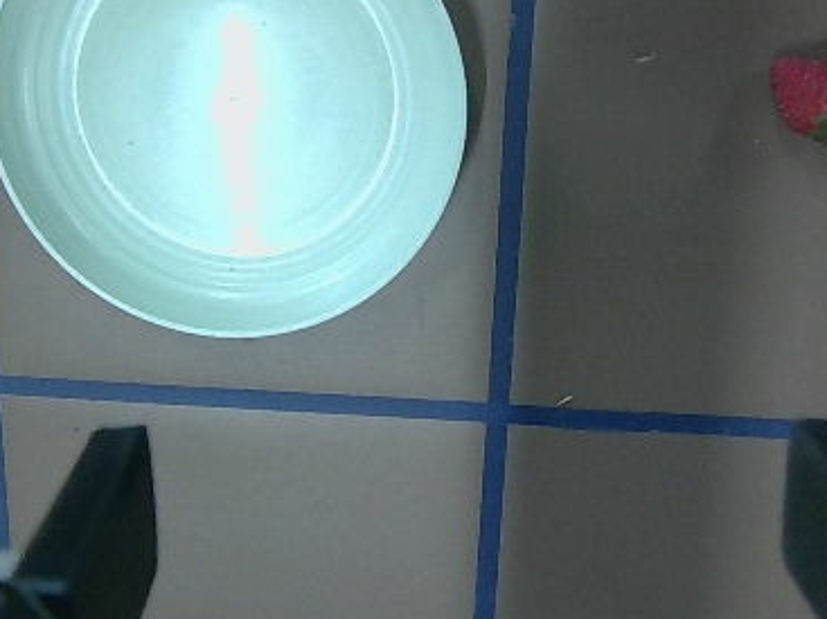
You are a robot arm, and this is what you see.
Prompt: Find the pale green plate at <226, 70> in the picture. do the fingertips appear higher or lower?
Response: Lower

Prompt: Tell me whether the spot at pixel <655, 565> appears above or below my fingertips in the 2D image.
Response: Below

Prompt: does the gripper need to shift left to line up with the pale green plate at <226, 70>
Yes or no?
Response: Yes

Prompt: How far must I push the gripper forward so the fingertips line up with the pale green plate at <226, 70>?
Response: Roughly 28.9 centimetres

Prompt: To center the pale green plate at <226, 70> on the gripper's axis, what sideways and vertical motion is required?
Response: Left: 8.7 centimetres / up: 2.9 centimetres

